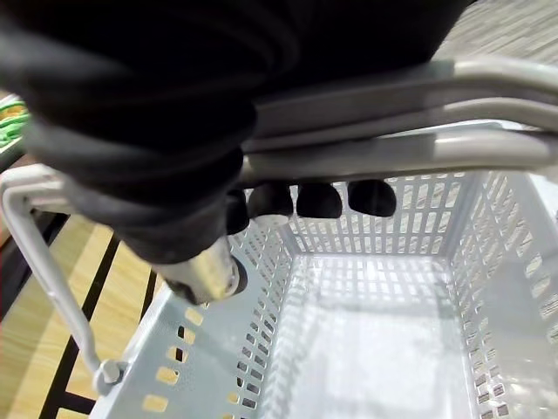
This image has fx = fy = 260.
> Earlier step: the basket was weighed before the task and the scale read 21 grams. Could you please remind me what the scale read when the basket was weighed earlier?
The scale read 21 grams.
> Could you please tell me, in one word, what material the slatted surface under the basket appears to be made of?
Wood
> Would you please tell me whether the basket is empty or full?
The basket looks empty.
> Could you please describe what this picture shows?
A dark robot gripper is held over a light grey plastic basket with perforated sides, which rests on a wooden slatted surface.
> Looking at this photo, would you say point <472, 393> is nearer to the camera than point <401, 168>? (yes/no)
no
